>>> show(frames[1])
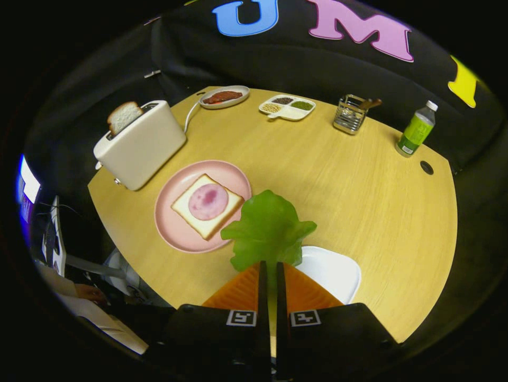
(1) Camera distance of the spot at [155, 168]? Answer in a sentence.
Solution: I'd estimate 39.2 centimeters.
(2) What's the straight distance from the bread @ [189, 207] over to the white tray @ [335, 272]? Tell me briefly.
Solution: Straight line: 28.3 centimeters.
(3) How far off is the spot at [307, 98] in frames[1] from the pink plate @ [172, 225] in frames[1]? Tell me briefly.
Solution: Roughly 62.4 centimeters in a straight line.
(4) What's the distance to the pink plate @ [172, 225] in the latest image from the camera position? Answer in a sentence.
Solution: Its depth is about 31.1 centimeters.
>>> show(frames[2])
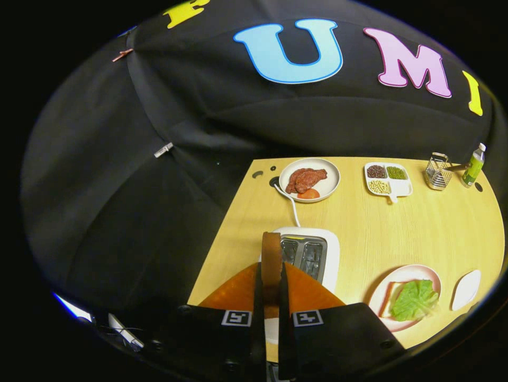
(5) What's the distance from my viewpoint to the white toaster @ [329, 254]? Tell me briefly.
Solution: 21.6 centimeters from the camera.
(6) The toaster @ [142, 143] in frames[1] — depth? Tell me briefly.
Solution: Estimated at 32.3 centimeters.
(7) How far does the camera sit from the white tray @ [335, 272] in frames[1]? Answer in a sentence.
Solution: I'd estimate 22.8 centimeters.
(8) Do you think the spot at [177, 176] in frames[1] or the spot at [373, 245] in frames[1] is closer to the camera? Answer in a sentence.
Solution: Pretty sure it's the spot at [373, 245] in frames[1].
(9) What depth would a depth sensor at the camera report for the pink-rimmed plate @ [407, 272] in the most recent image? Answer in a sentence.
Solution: The depth is 22.4 centimeters.
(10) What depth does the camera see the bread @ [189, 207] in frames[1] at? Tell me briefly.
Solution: Looks like 30.6 centimeters.
